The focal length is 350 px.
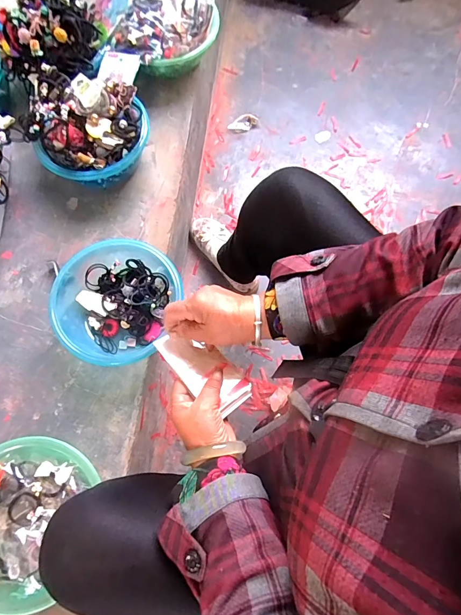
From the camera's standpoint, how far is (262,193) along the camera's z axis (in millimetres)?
460

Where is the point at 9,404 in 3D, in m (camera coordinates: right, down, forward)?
(-0.399, 0.178, 0.610)

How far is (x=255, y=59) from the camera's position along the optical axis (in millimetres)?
1214

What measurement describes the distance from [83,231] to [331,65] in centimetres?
94.3

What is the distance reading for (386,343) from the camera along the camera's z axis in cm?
25.2

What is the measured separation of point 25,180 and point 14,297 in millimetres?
269

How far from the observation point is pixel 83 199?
0.774m

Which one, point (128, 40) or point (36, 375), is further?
point (128, 40)

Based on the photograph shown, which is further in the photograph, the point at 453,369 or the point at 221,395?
the point at 221,395

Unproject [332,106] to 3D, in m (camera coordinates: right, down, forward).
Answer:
(0.301, -0.586, 1.116)

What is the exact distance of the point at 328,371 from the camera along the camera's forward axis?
0.331m

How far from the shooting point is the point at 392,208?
0.980 meters

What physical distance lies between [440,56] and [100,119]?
43.40 inches

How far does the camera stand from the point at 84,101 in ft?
2.289

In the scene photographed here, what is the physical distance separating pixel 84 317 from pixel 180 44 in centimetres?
61.4

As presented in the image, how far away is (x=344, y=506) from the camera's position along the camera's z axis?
203mm

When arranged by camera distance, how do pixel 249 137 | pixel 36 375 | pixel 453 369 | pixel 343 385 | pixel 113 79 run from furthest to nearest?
1. pixel 249 137
2. pixel 113 79
3. pixel 36 375
4. pixel 343 385
5. pixel 453 369

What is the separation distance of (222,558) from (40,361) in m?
0.508

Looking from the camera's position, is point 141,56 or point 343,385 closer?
point 343,385

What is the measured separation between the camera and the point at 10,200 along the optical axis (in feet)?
2.506

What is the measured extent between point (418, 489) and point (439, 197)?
1023mm

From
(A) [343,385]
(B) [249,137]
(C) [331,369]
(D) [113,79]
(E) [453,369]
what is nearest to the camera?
(E) [453,369]

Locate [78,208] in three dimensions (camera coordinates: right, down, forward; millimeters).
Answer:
(-321, -202, 762)
